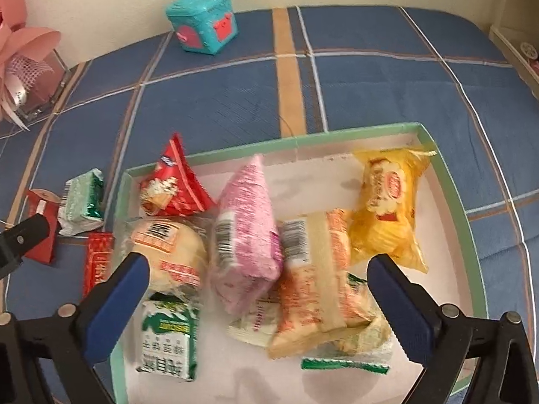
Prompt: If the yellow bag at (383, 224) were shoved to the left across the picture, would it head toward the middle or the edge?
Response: the middle

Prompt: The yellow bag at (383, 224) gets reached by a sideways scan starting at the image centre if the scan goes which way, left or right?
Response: right

